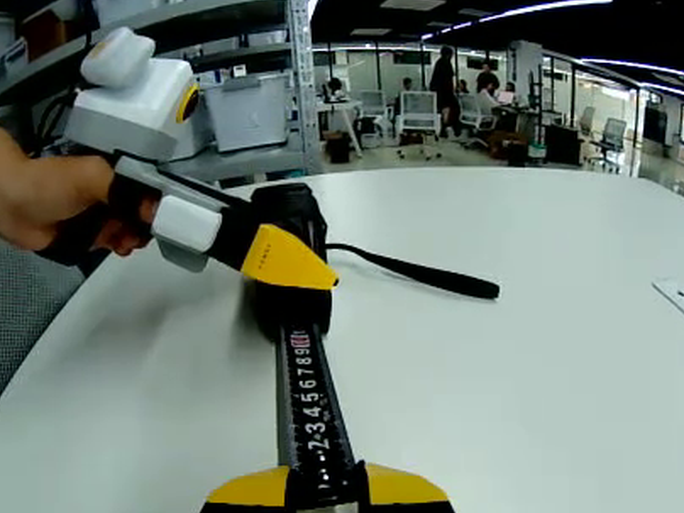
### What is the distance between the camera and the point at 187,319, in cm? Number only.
24.5

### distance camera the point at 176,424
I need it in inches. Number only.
6.2

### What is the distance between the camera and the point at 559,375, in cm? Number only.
17.1

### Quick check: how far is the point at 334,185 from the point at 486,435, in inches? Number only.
17.4

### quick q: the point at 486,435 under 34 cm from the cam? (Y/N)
Y

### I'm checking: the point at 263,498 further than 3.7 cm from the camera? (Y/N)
Y

